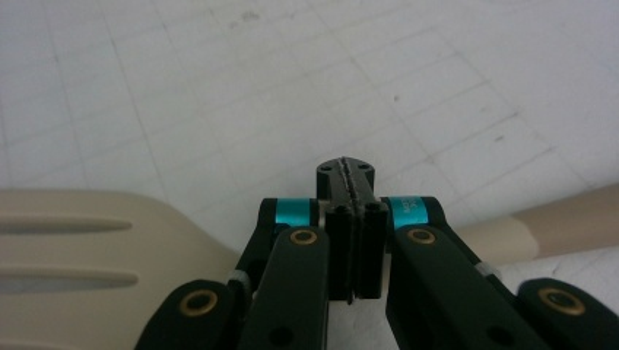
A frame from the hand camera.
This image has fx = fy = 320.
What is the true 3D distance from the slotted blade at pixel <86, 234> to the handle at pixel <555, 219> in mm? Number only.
140

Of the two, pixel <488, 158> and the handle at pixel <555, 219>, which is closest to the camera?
handle at pixel <555, 219>

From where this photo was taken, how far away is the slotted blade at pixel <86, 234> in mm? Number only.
94

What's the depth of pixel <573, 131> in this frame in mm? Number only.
131

